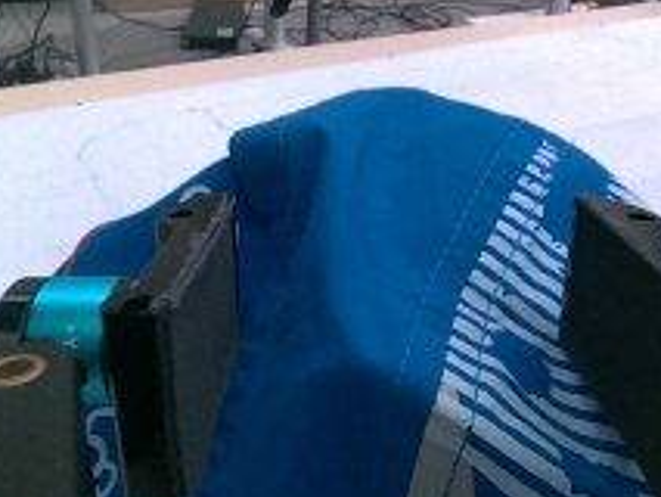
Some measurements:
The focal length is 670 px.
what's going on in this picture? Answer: two dark gripper jaws are on either side of a blue piece of fabric with a white striped print, lying on a white surface with some cables in the background.
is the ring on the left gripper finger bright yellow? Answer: no, the ring by the left gripper finger is teal.
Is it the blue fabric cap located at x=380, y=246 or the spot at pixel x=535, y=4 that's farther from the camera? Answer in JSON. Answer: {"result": "spot at pixel x=535, y=4"}
